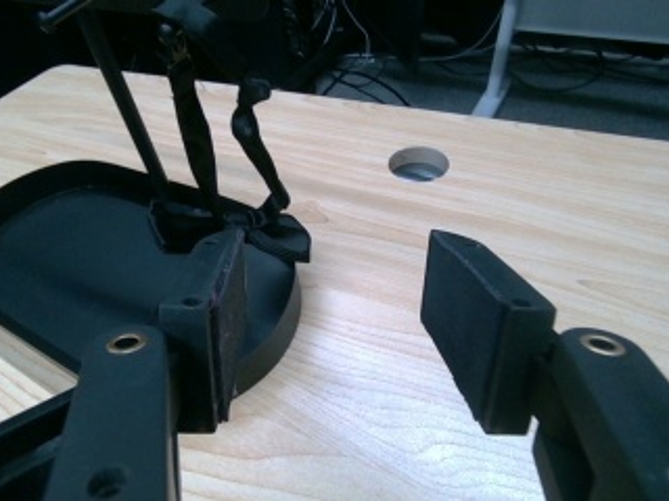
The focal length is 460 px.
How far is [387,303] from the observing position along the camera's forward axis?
29.5 centimetres

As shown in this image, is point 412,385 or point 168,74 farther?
point 412,385

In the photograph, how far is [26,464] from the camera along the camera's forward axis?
0.189ft

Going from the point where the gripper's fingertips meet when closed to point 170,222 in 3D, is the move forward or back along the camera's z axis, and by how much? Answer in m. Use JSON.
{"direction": "forward", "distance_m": 0.128}

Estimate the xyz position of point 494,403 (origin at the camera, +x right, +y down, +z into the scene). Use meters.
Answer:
(0.027, 0.026, 0.080)

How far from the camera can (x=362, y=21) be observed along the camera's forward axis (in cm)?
180.5

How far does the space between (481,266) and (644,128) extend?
1742mm

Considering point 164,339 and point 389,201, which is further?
point 389,201

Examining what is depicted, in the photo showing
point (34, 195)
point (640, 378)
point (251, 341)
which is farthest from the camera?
point (34, 195)

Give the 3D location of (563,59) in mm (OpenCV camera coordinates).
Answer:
(887, -746, 1836)

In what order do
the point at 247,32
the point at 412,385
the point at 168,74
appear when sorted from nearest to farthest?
the point at 168,74
the point at 412,385
the point at 247,32

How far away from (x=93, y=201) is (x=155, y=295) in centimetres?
14.0

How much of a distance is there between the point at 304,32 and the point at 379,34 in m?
0.291

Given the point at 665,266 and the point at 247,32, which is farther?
the point at 247,32

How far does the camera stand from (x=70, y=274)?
0.328 metres

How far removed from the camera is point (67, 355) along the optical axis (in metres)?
0.276

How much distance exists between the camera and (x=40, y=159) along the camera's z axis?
1.470ft

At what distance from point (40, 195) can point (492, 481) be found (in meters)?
0.413

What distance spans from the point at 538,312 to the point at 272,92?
0.474 m

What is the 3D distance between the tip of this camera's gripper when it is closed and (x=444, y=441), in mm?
161

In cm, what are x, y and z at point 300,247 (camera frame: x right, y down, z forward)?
(-2.1, -0.2, 27.2)

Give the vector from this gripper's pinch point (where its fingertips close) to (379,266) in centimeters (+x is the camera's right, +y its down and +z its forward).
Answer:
(3.0, 0.4, 20.3)

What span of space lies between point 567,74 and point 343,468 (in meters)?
1.911

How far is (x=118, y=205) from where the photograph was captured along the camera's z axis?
1.247 ft

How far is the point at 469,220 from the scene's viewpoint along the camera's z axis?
13.42 inches

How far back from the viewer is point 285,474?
0.227 meters

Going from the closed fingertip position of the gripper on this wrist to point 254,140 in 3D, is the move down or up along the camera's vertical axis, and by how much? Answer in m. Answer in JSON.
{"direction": "up", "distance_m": 0.059}
